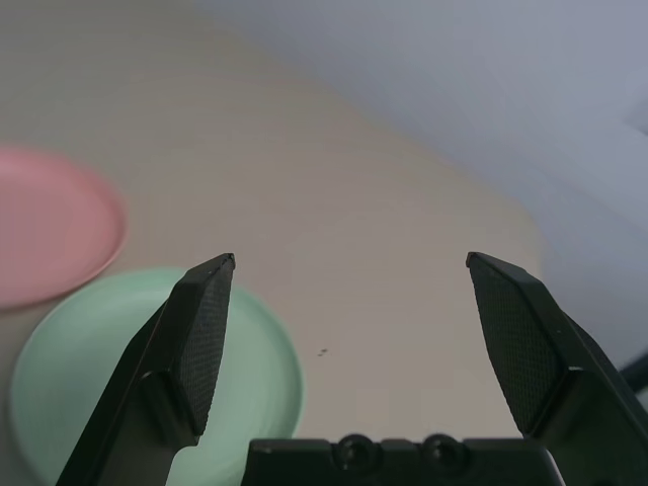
From the camera, how far is pixel 207,233?
1: 0.42 m
2: 0.90 m
3: 1.92 m
4: 4.11 m
-> 1
which one is more distant pixel 140,211 or pixel 531,30
1: pixel 140,211
2: pixel 531,30
-> 2
How far is pixel 484,53 from where the picture was taken?
1: 0.78 m
2: 1.12 m
3: 1.60 m
-> 1
Where along the depth axis is pixel 81,99, counting from the camera?
1: 0.74 m
2: 0.51 m
-> 2
What's the distance to pixel 308,213 from the camera position?
1: 0.17 m
2: 0.91 m
3: 0.29 m
4: 0.52 m
-> 4
From where this photo was taken, how far away is pixel 208,116?
1: 0.43 m
2: 0.31 m
3: 0.22 m
4: 0.61 m
-> 4
Between pixel 140,211 and pixel 484,53, what's the distance?
1: 0.29 m
2: 0.72 m
3: 0.18 m
4: 0.46 m
-> 2
Kindly provide the distance between pixel 81,99 and pixel 531,30.
1: 7.29 m
2: 1.64 m
3: 3.46 m
4: 0.78 m
-> 4
